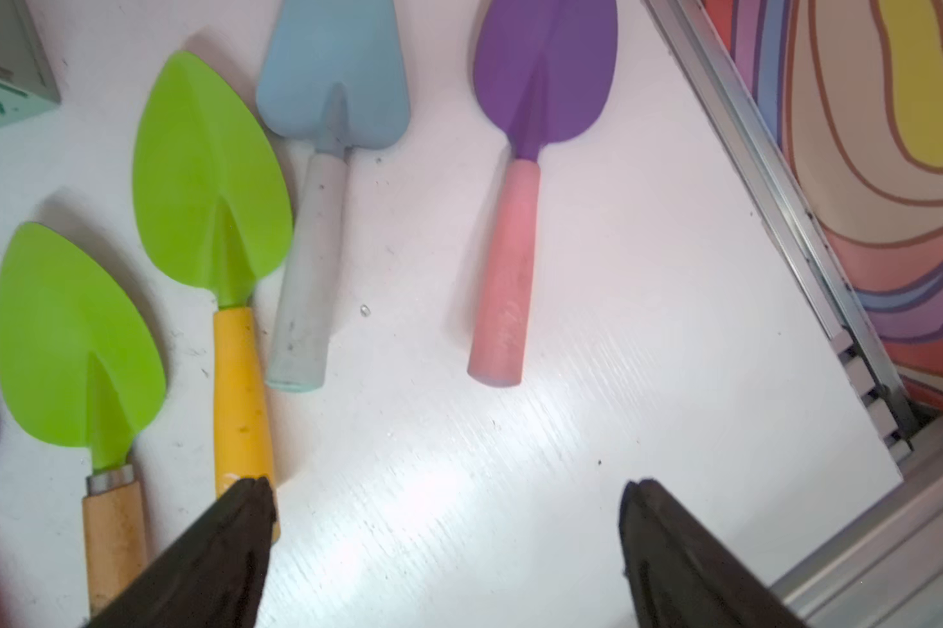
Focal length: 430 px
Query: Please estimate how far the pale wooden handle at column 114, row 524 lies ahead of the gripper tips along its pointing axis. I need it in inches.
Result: Approximately 2.6 in.
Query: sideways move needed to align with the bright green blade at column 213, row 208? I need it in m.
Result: About 0.123 m left.
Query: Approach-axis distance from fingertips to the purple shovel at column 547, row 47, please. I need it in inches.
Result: 7.5 in in the pointing direction.
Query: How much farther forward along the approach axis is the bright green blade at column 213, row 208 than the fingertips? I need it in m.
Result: About 0.141 m.
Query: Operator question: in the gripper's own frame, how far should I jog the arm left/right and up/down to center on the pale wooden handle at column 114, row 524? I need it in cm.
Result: It's 16.2 cm left and 10.7 cm down in the gripper's frame.
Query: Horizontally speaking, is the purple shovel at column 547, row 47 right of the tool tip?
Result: yes
